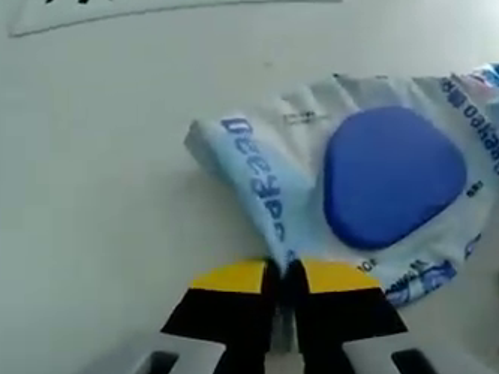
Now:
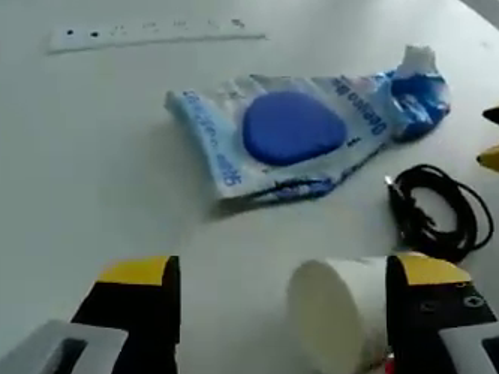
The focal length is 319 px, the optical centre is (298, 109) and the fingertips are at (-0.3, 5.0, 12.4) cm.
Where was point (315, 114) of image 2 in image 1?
[428, 146]
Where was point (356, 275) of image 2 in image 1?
out of view
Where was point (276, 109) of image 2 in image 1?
[373, 142]
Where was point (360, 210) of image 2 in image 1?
[477, 303]
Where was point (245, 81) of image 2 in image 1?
[325, 87]
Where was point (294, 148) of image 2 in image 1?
[400, 215]
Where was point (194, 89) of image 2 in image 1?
[242, 112]
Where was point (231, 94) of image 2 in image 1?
[304, 116]
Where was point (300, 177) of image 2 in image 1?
[411, 268]
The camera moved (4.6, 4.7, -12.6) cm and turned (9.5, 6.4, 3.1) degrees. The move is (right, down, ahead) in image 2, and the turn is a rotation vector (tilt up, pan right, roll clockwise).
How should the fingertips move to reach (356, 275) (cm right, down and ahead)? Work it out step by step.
Match in image 1: out of view, so can't triangulate
Estimated depth ~ 13.3 cm
Right of the camera ~ 2.7 cm
Down from the camera ~ 7.8 cm
From the fingertips = (right, down, depth) - fingertips = (2.7, 7.8, 13.3) - (-0.3, 5.0, 12.4) = (3.0, 2.8, 0.9) cm
Between the fingers? no
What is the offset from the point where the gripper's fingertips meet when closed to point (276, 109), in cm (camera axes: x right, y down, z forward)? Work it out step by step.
Match in image 1: (373, 142)
Lens distortion: small
With the camera's turn undone = (373, 142) rotated by (-9.5, -6.4, -3.1) degrees = (341, 192)
Disparity in y = 192 - 109 = 83 px
Pixels from centre = 192 - 109 = 83 px
Depth = (focal length * move down - pixels from centre * move ahead) / disparity = (319 * 4.7 - 83 * (-12.6)) / 83 = (1499.3 - (-1045.8)) / 83 = 2545.1 / 83 = 30.7 cm
Right of the camera = (x - centre x) * depth / focal length = (276 - 298) * 30.7 / 319 = -2.1 cm
Down from the camera = (y - centre y) * depth / focal length = (109 - 109) * 30.7 / 319 = 0.0 cm
From the fingertips = (right, down, depth) - fingertips = (-2.1, 0.0, 30.7) - (-0.3, 5.0, 12.4) = (-1.8, -5.0, 18.3) cm
Between the fingers? no
